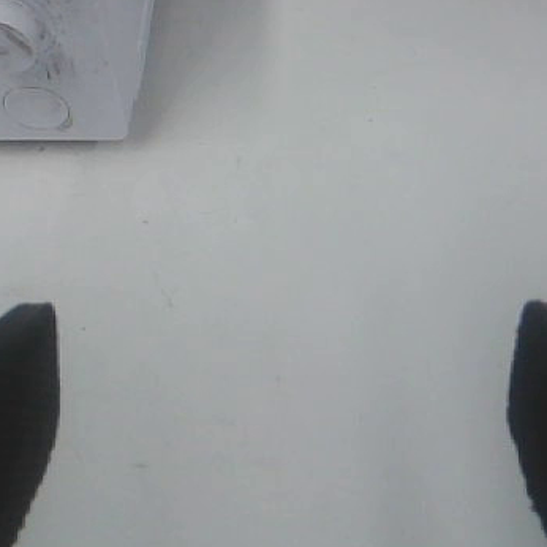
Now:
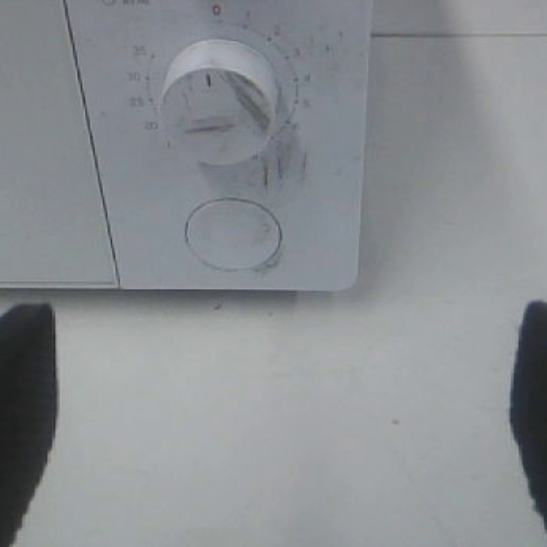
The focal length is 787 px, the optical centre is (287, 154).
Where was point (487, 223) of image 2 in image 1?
[242, 84]
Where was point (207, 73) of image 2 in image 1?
out of view
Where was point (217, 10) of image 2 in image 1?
out of view
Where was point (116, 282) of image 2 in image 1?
out of view
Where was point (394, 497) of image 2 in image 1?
[133, 266]
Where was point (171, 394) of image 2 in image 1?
[4, 208]
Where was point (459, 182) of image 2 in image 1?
[231, 50]
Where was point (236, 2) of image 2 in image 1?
out of view
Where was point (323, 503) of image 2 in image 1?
[90, 271]
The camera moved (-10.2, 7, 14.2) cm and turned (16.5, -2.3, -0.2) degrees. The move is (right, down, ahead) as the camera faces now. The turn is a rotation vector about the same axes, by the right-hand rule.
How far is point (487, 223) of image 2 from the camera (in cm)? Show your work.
Same point in image 1: (242, 84)
Lens distortion: small
Corrected for the turn = (242, 84) rotated by (-16.5, 2.3, 0.2) degrees = (273, 313)
Disparity in x = 273 - 487 = -214 px
Pixels from centre = 273 - 287 = -14 px
Depth = (focal length * move right - pixels from centre * move ahead) / disparity = (787 * (-10.2) - (-14) * 14.2) / (-214) = (-8027.4 - (-198.8)) / (-214) = -7828.6 / (-214) = 36.6 cm
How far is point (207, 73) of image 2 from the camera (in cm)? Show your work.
Same point in image 1: out of view, so can't triangulate
Depth ≈ 23.4 cm
